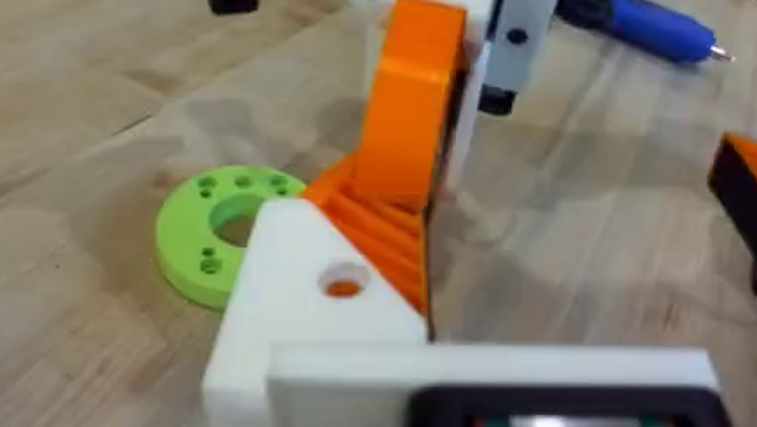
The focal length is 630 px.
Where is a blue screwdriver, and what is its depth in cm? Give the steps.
Pixel: (684, 44)
Edges: (640, 45), (655, 4)
Size in the image = sqrt((655 - 640)^2 + (45 - 4)^2) = 44 px
Actual size ≈ 4.4 cm
Distance from the camera = focal length * actual size / size in the image = 630 * 4.4 / 44 = 63.0 cm
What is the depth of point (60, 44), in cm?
44.6
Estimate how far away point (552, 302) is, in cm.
36.7
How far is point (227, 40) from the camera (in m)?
0.499
